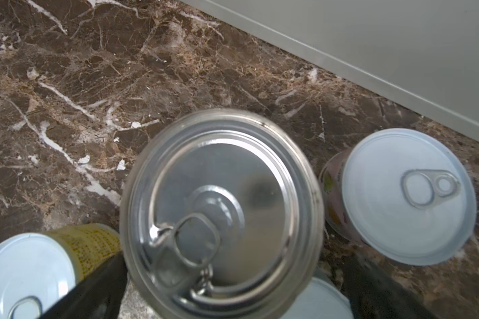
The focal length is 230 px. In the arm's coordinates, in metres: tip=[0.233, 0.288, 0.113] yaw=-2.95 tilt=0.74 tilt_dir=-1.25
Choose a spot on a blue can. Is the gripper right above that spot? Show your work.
Blue can: pixel (221, 216)
Going straight down, the gripper lands at: (234, 265)
Error right in the picture ≈ -0.006 m
Error up in the picture ≈ 0.017 m
Picture right, in the arm's axes = (cos(yaw), sin(yaw)) = (cos(-2.95), sin(-2.95)) = (-0.982, -0.190)
Picture up, in the arm's axes = (-sin(yaw), cos(yaw)) = (0.190, -0.982)
Move = error right × picture right + error up × picture up = -0.006 × (-0.982, -0.190) + 0.017 × (0.190, -0.982) = (0.009, -0.016) m
Goal = tip + move = (0.233, 0.288) + (0.009, -0.016) = (0.242, 0.272) m
Distance to move = √(0.009² + (-0.016)²) = 0.018 m
Lined up (within 0.02 m)? 0.018 < 0.02, so yes
